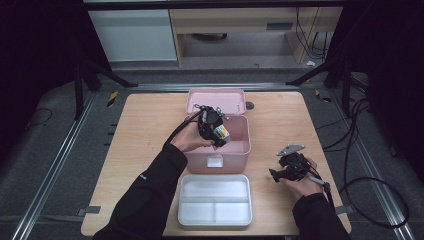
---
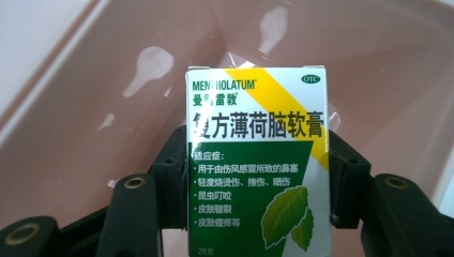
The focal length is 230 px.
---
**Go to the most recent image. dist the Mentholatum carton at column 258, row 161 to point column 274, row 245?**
3 centimeters

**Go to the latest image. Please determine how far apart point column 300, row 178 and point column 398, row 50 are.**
Looks like 10 centimeters.

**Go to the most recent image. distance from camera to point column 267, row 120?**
Looks like 8 centimeters.

